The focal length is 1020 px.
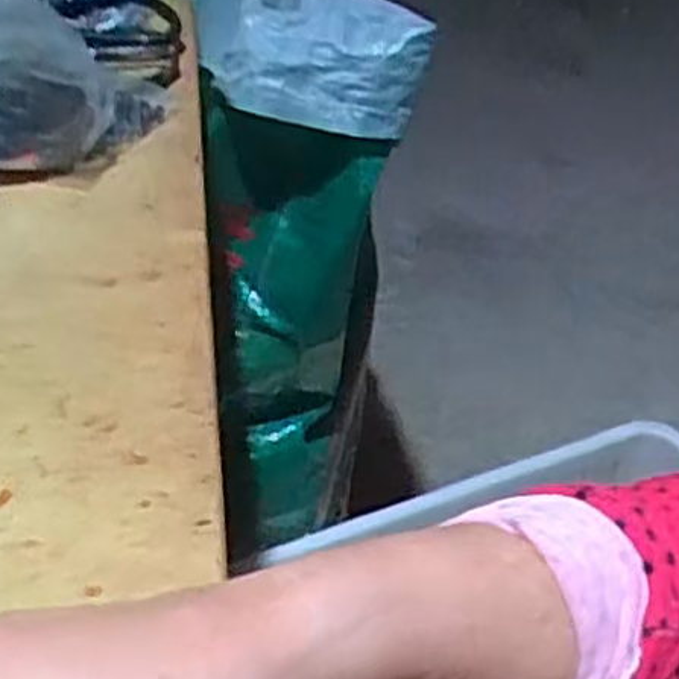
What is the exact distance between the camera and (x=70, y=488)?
394mm

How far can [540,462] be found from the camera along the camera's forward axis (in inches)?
40.17

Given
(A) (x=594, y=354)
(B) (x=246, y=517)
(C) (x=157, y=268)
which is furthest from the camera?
(A) (x=594, y=354)

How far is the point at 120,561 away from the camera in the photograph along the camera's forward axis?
366mm

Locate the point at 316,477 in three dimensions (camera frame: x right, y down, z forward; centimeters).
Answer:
(-2.0, 12.2, 89.6)

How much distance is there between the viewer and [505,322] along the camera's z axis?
5.516 ft

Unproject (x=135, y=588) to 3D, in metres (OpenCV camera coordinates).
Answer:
(-0.072, 0.088, 0.358)

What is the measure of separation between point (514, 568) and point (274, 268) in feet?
1.86

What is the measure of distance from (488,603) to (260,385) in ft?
1.96

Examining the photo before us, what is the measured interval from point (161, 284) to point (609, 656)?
0.978 ft

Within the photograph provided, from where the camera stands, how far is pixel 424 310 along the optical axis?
1.61 m

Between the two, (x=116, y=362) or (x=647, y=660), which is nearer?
(x=647, y=660)

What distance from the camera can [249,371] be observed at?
82.8 centimetres

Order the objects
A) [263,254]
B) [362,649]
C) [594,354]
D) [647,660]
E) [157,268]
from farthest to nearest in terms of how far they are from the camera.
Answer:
[594,354] > [263,254] > [157,268] > [647,660] > [362,649]

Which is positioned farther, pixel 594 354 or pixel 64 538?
pixel 594 354

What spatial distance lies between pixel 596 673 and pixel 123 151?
42.8cm

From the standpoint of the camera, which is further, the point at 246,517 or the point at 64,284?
the point at 246,517

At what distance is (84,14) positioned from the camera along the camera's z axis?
69.8 cm

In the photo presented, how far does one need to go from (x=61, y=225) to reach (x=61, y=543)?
8.49 inches

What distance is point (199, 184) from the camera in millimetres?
574

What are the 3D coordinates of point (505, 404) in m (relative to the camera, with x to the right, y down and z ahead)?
(0.257, 0.101, 1.582)

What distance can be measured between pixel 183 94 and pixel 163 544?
36.2 centimetres

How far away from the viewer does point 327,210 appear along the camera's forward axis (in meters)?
0.78
